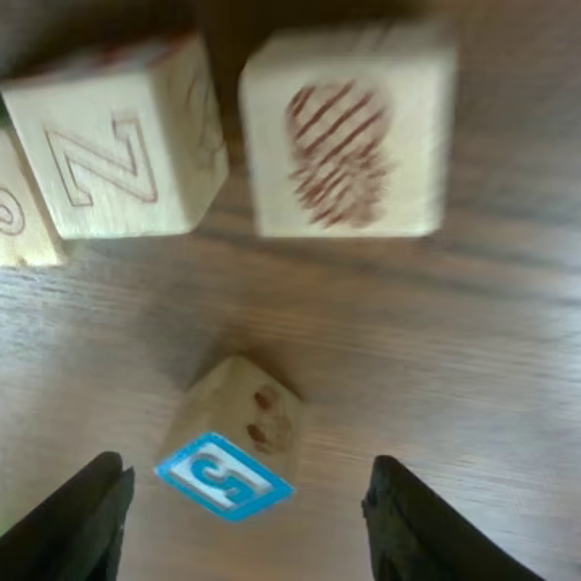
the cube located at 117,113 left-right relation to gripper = left
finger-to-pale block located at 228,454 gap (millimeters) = 40
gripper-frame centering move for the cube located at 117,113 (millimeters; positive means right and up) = (-21, 62)
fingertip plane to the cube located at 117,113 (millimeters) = 18
